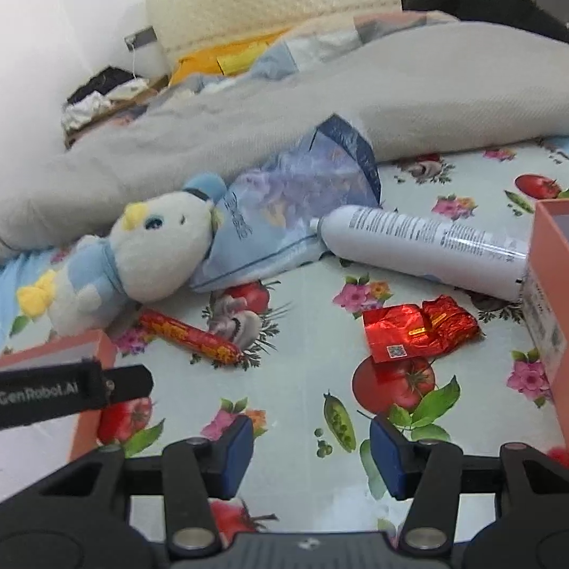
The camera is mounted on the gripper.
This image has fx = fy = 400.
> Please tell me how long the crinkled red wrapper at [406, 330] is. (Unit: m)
0.098 m.
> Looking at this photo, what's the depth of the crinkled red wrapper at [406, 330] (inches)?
13.4 in.
